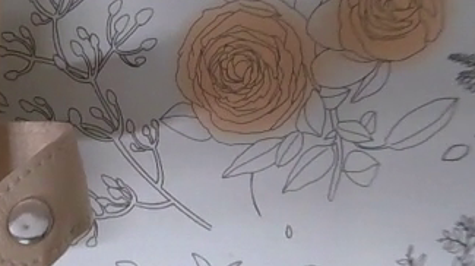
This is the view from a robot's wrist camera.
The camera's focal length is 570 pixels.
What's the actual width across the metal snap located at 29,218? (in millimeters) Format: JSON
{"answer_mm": 10}
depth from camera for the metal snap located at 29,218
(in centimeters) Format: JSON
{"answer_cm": 13.4}
